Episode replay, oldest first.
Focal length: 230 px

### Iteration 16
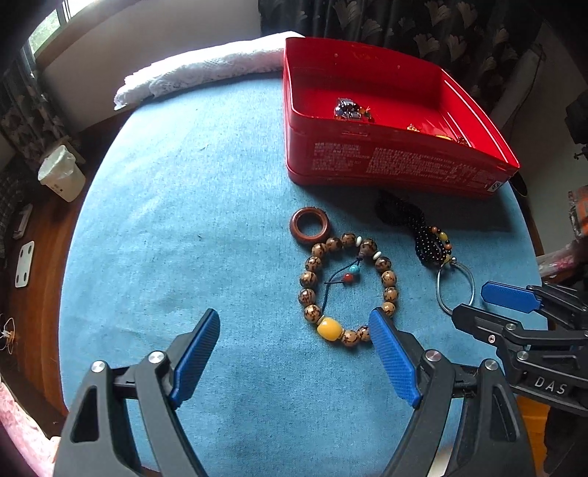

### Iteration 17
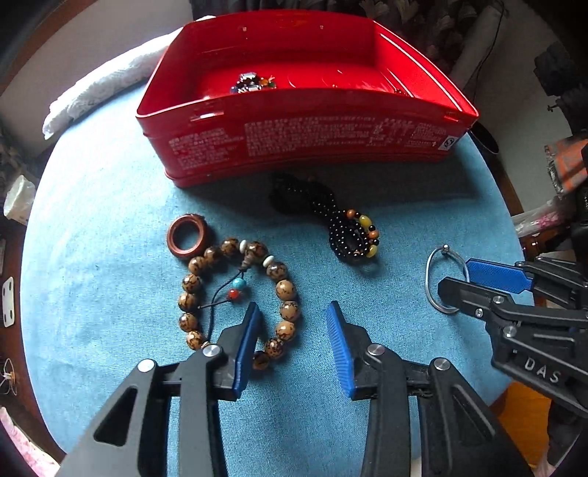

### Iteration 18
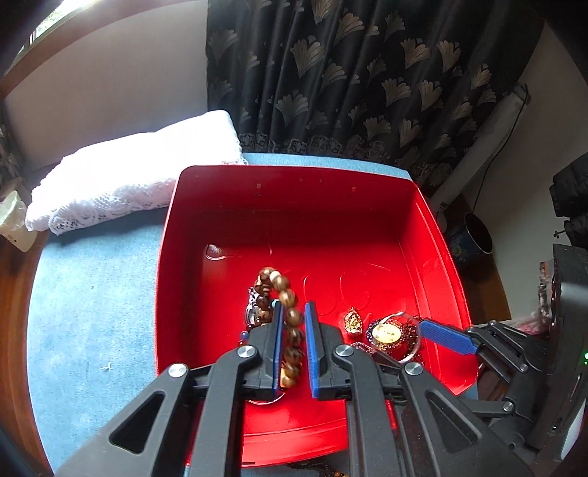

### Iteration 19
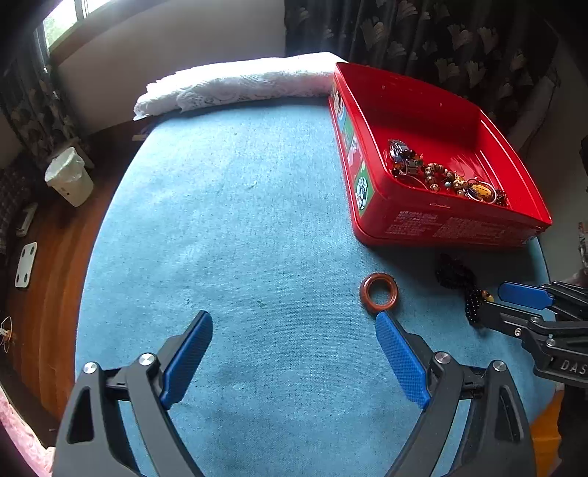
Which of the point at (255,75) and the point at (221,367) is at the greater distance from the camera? The point at (255,75)
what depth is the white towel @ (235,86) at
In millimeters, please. 239 mm
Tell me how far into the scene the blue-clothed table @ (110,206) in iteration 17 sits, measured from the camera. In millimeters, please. 139 mm
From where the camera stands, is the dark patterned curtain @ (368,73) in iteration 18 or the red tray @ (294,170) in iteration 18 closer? The red tray
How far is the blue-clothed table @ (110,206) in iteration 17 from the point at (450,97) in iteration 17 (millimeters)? 321 mm
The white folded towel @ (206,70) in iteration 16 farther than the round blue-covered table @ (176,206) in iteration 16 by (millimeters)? 62 mm
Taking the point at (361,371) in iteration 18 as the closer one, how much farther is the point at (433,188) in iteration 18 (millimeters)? 984 mm
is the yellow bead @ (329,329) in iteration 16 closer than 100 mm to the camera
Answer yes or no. No
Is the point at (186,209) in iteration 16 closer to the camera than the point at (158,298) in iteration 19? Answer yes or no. No
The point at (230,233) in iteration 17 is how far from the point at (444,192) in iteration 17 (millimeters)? 181 mm
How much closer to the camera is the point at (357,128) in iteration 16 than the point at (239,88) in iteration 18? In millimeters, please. 489 mm
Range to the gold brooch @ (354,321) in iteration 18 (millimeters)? 204 mm
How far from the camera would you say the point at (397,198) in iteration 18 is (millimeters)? 247 mm
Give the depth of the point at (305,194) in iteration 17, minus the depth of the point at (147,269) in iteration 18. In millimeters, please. -56 mm
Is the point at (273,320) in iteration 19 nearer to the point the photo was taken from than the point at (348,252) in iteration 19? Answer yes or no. Yes
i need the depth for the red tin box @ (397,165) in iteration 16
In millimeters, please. 159 mm
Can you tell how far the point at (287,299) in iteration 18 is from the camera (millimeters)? 124 mm
